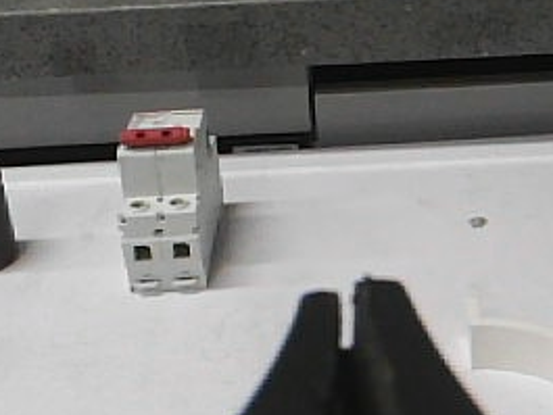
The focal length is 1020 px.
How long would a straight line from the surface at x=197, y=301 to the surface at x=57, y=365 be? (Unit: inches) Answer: Just about 2.6 inches.
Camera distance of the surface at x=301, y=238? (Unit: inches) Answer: Roughly 20.6 inches from the viewpoint.
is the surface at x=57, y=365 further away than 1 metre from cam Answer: Nope.
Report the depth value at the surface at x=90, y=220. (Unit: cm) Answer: I'd say 56.2 centimetres.
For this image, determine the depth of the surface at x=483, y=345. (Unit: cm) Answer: The camera is 42.5 centimetres from the surface at x=483, y=345.
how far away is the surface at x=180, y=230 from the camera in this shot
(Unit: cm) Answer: The surface at x=180, y=230 sits about 47.5 centimetres away.
